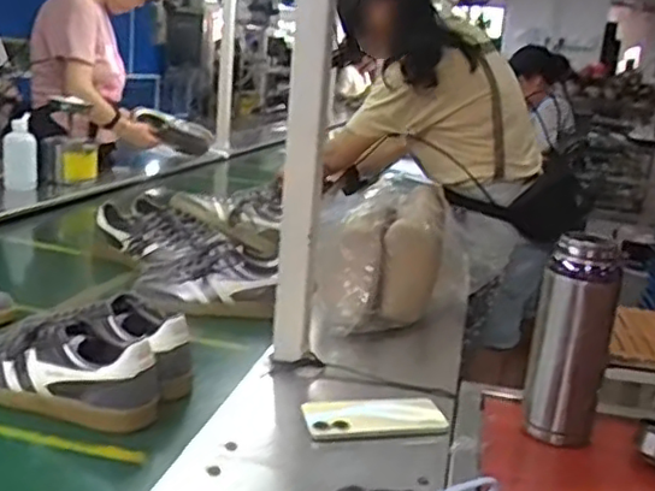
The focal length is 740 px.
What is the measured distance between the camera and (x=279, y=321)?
998 mm

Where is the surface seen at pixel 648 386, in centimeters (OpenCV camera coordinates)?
(74.6, 32.9, 167.7)

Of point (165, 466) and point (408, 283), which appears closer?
point (165, 466)

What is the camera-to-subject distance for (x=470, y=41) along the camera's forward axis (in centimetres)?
159.0

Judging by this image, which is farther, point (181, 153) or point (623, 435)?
point (181, 153)

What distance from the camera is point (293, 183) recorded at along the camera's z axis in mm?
945

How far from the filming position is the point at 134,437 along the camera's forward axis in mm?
869

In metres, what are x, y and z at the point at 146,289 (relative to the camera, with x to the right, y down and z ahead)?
(-0.310, 0.075, 1.286)

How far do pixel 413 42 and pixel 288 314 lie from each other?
799 mm

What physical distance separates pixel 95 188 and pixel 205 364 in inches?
49.88

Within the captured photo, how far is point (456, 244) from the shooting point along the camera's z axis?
1.559 m

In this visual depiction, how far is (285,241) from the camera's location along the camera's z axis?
0.978 m

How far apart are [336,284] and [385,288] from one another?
0.274ft

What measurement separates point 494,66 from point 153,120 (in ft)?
4.660

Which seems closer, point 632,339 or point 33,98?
point 632,339

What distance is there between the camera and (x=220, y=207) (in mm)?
1669

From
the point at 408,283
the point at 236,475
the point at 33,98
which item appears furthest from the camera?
the point at 33,98

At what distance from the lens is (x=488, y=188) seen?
1.620 m

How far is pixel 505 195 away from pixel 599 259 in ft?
2.905

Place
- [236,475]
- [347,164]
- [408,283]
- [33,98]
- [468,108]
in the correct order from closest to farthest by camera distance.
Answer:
1. [236,475]
2. [408,283]
3. [468,108]
4. [347,164]
5. [33,98]

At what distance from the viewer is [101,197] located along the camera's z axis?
2.291m

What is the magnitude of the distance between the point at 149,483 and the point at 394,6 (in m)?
1.134

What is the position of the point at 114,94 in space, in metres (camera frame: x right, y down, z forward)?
(-0.719, -0.513, 2.550)
